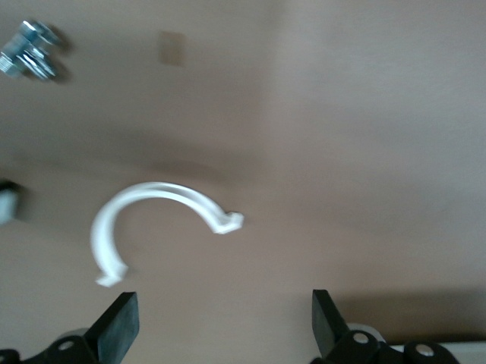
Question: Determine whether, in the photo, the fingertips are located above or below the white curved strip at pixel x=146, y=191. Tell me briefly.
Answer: The fingertips appear below the white curved strip at pixel x=146, y=191 in the photo.

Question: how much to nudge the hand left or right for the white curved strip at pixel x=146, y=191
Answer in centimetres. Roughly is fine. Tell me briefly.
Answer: Maybe 10 centimetres left.

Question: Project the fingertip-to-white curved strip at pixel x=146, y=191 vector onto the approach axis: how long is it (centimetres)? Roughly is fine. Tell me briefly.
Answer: About 17 centimetres, forward only.

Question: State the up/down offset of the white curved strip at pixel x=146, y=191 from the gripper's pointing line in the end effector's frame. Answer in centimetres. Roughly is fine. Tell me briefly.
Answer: Moving 4 centimetres up aligns it.

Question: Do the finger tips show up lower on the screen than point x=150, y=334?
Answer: No.

